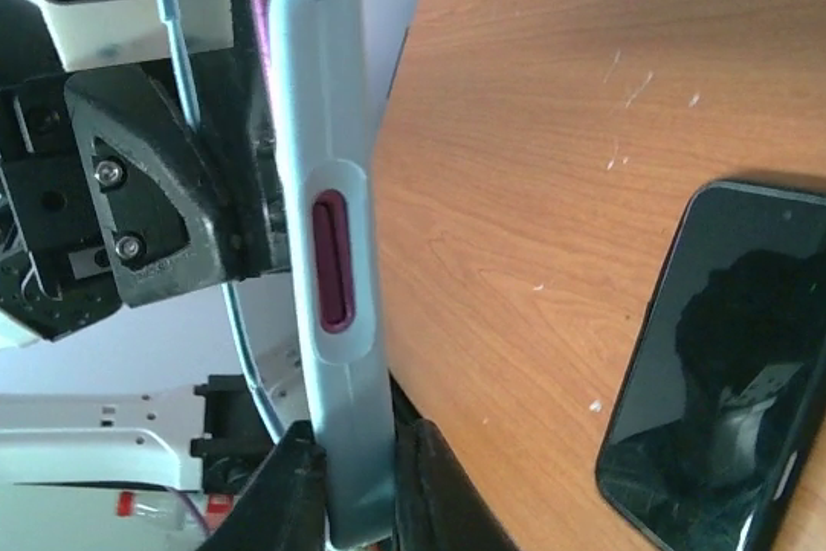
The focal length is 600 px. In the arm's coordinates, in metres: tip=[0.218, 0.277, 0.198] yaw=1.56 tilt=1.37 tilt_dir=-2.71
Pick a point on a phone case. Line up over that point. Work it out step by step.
Phone case: at (758, 539)
Going straight down, the gripper lands: right of the picture
Error right in the picture ~ -0.065 m
Error up in the picture ~ 0.003 m
Picture right, in the arm's axes = (cos(yaw), sin(yaw)) = (cos(1.56), sin(1.56)) = (0.011, 1.000)
Picture up, in the arm's axes = (-sin(yaw), cos(yaw)) = (-1.000, 0.011)
Move = error right * picture right + error up * picture up = -0.065 * (0.011, 1.000) + 0.003 * (-1.000, 0.011) = (-0.004, -0.065) m
Goal = tip + move = (0.218, 0.277) + (-0.004, -0.065) = (0.214, 0.212) m
Length of the move = sqrt((-0.004)**2 + (-0.065)**2) = 0.065 m
Lined up before moving (within 0.02 m)? 0.065 >= 0.02, so no
